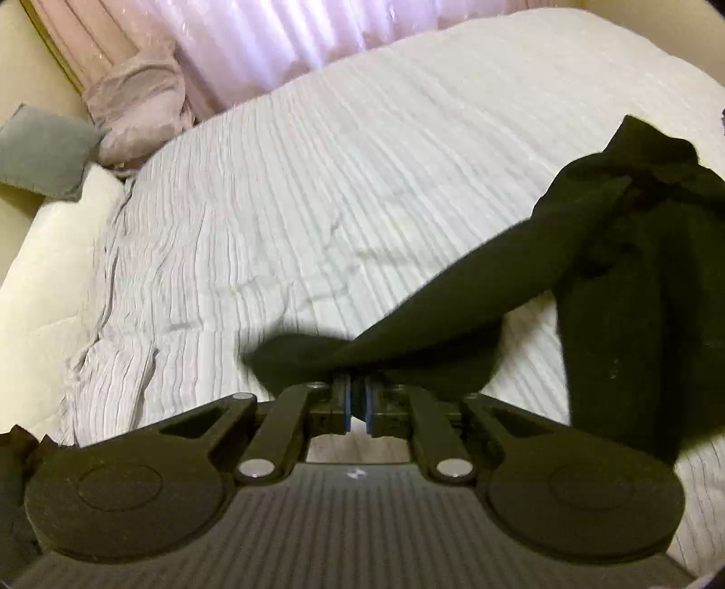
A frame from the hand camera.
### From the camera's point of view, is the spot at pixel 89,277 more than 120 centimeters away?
No.

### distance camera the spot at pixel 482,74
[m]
Estimated at 0.658 meters.

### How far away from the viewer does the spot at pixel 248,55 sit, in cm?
About 102.1 centimeters.

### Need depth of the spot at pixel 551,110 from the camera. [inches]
Maybe 20.7 inches.

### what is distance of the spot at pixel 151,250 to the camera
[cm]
The camera is 61.5 centimeters from the spot at pixel 151,250.

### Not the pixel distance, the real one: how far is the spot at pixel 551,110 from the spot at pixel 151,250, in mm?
About 876 millimeters apart.

